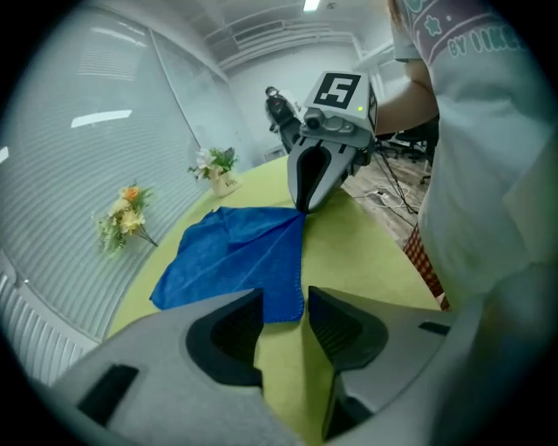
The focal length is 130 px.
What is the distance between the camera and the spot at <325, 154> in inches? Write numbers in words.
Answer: six inches
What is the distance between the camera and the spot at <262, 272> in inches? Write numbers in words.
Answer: five inches
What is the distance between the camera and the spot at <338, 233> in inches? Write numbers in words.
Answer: six inches
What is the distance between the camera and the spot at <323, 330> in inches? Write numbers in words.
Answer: three inches
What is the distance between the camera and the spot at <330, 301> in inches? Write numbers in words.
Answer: three inches
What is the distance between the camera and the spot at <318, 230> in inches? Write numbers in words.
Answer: seven inches
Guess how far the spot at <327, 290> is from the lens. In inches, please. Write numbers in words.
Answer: three inches
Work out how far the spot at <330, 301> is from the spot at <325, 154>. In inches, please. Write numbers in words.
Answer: seven inches
